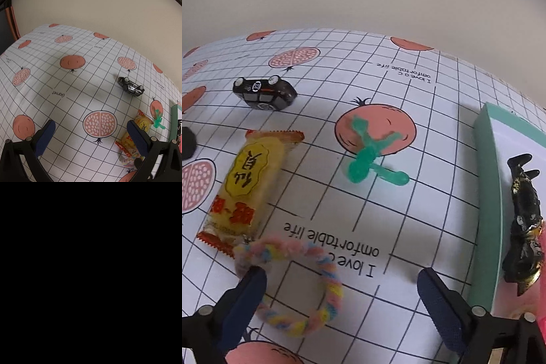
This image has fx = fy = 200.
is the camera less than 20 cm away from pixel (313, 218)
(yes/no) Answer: Yes
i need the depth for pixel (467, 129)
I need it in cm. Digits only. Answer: 18
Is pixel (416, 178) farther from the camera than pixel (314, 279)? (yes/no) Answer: Yes
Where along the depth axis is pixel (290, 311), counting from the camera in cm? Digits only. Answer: 10
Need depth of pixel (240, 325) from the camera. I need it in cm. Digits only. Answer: 6
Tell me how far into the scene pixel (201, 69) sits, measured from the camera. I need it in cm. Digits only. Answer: 26
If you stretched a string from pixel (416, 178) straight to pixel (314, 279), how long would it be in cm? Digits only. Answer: 10
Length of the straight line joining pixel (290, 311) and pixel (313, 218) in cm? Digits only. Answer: 7
